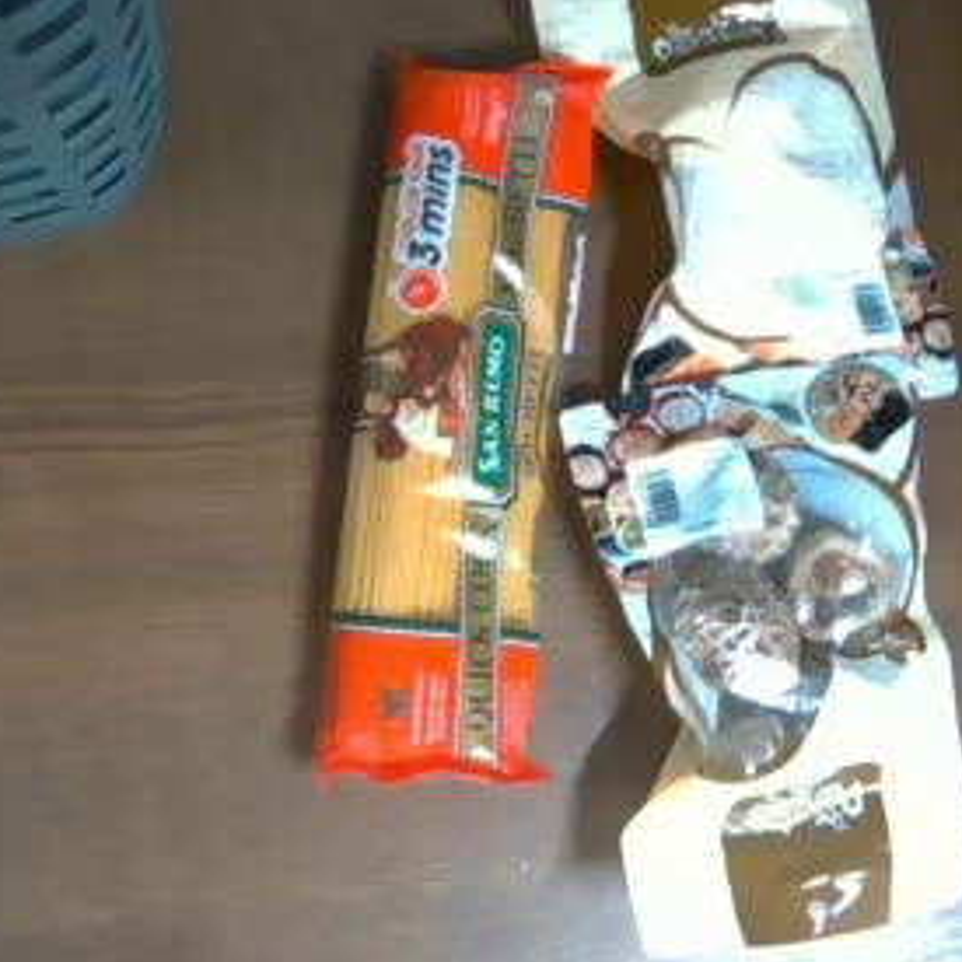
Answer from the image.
In terms of the image's left and right, which way does the orange San Remo spaghetti packet at pixel x=474, y=285 go to reach the white label at pixel x=694, y=484?
A: left
B: right
B
Is the white label at pixel x=694, y=484 wider than 31 mm in width?
A: No
B: Yes
B
To be placed on the white label at pixel x=694, y=484, does the orange San Remo spaghetti packet at pixel x=474, y=285 have to go down or up in the frame?
A: down
B: up
A
